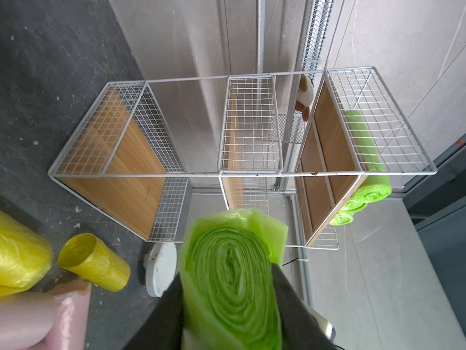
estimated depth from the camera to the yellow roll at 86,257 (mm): 280
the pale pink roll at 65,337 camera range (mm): 255
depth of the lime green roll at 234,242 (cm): 8.5
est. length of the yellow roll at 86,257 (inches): 4.9
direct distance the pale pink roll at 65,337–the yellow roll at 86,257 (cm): 9.1
